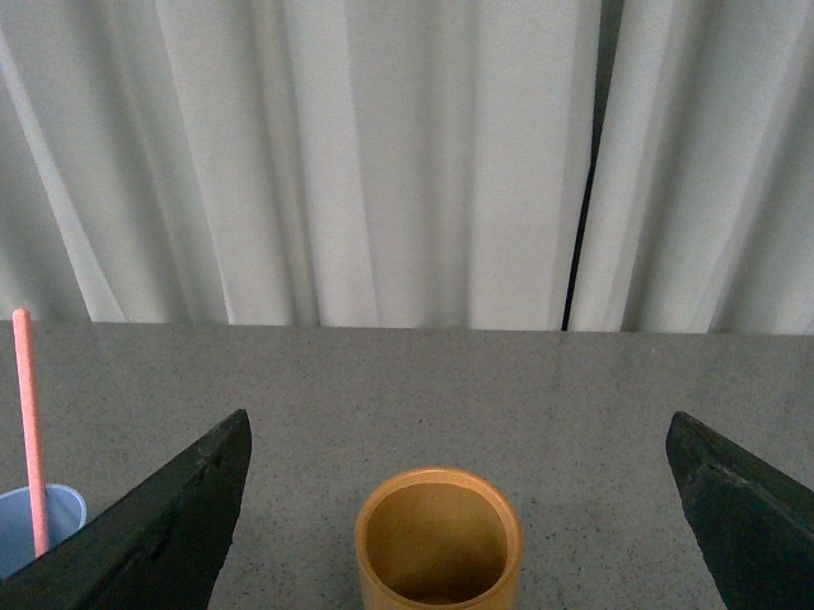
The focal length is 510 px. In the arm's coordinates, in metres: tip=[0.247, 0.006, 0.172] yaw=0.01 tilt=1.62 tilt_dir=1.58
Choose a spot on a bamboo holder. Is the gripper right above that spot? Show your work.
Bamboo holder: at (439, 540)
Going straight down, the gripper lands: below the picture
Gap right in the picture ≈ 0.005 m
Gap up in the picture ≈ 0.127 m
Picture right, in the arm's axes = (cos(yaw), sin(yaw)) = (cos(0.01), sin(0.01)) = (1.000, 0.010)
Picture up, in the arm's axes = (-sin(yaw), cos(yaw)) = (-0.010, 1.000)
Move = gap right · picture right + gap up · picture up = 0.005 · (1.000, 0.010) + 0.127 · (-0.010, 1.000) = (0.004, 0.127) m
Target = tip + move = (0.247, 0.006) + (0.004, 0.127) = (0.251, 0.133) m
Length of the move = √(0.004² + 0.127²) = 0.127 m
Lined up (within 0.02 m)? 0.127 ≥ 0.02, so no
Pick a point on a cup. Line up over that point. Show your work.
Cup: at (28, 526)
Going straight down, the gripper lands: below the picture
Gap right in the picture ≈ -0.248 m
Gap up in the picture ≈ 0.136 m
Picture right, in the arm's axes = (cos(yaw), sin(yaw)) = (cos(0.01), sin(0.01)) = (1.000, 0.010)
Picture up, in the arm's axes = (-sin(yaw), cos(yaw)) = (-0.010, 1.000)
Move = gap right · picture right + gap up · picture up = -0.248 · (1.000, 0.010) + 0.136 · (-0.010, 1.000) = (-0.249, 0.134) m
Target = tip + move = (0.247, 0.006) + (-0.249, 0.134) = (-0.002, 0.140) m
Length of the move = √((-0.249)² + 0.134²) = 0.283 m
Lined up before the move (within 0.02 m)? 0.283 ≥ 0.02, so no
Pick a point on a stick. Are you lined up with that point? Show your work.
Stick: at (28, 426)
Going straight down, the gripper lands: below the picture
Gap right in the picture ≈ -0.232 m
Gap up in the picture ≈ 0.150 m
Picture right, in the arm's axes = (cos(yaw), sin(yaw)) = (cos(0.01), sin(0.01)) = (1.000, 0.010)
Picture up, in the arm's axes = (-sin(yaw), cos(yaw)) = (-0.010, 1.000)
Move = gap right · picture right + gap up · picture up = -0.232 · (1.000, 0.010) + 0.150 · (-0.010, 1.000) = (-0.234, 0.148) m
Target = tip + move = (0.247, 0.006) + (-0.234, 0.148) = (0.013, 0.154) m
Length of the move = √((-0.234)² + 0.148²) = 0.277 m
Lined up (within 0.02 m)? 0.277 ≥ 0.02, so no
